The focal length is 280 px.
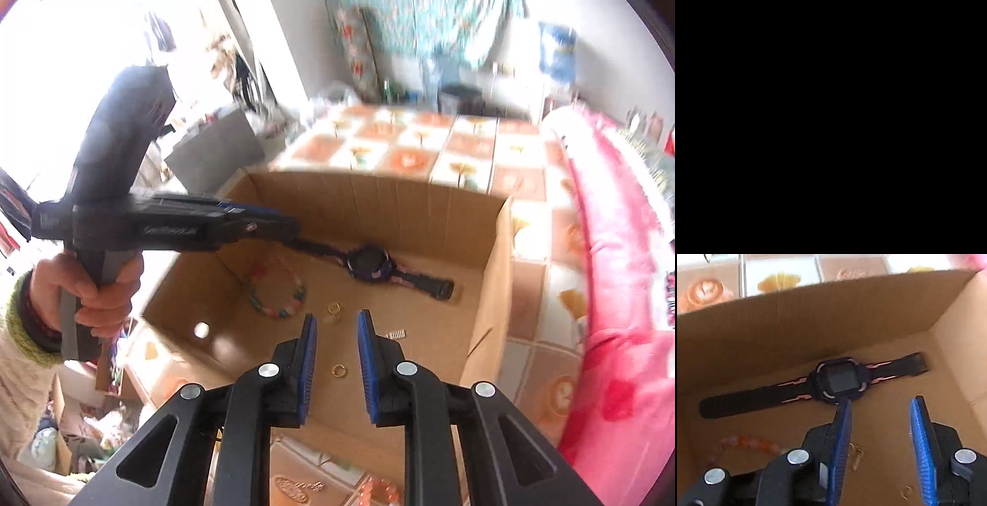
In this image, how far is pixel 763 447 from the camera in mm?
236

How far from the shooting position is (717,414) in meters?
0.237

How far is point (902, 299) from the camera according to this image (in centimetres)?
23.0

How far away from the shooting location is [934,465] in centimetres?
7.7

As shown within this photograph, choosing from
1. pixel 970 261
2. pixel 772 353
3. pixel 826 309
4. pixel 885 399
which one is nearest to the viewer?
pixel 826 309

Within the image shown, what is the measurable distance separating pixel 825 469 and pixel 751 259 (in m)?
0.307

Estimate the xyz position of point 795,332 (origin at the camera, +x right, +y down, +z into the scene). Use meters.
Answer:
(-0.030, -0.037, 0.217)

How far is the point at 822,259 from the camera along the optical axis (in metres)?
0.332

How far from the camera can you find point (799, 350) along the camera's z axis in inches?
9.68

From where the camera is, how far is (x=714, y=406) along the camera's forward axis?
238 mm

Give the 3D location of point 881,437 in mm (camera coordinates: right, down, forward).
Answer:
(46, 56, 259)

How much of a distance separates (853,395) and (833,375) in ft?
0.085

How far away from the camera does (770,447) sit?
23.7 cm

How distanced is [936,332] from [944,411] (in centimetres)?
9.6

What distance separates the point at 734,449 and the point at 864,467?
4.62 inches

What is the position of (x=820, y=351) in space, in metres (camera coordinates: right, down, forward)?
(-0.011, -0.027, 0.261)

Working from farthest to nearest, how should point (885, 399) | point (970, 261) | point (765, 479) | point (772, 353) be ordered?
point (970, 261) → point (885, 399) → point (772, 353) → point (765, 479)

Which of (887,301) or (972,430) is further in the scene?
(972,430)

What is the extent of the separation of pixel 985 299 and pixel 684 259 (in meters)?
0.354

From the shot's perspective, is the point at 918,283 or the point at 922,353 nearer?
the point at 918,283

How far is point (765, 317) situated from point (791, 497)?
0.144m

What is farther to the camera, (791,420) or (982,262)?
(982,262)

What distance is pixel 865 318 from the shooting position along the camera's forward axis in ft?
0.776
